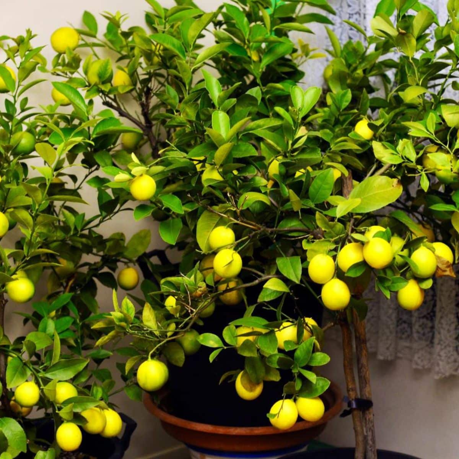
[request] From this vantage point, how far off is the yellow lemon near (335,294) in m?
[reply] about 1.6 meters
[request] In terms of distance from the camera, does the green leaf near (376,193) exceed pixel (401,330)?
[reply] nope
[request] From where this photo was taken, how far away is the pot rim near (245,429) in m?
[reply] about 2.0 meters
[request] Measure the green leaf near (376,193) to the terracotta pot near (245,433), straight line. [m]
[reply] about 0.7 meters
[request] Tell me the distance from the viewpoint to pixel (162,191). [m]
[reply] about 1.8 meters
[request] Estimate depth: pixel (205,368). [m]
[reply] about 2.1 meters
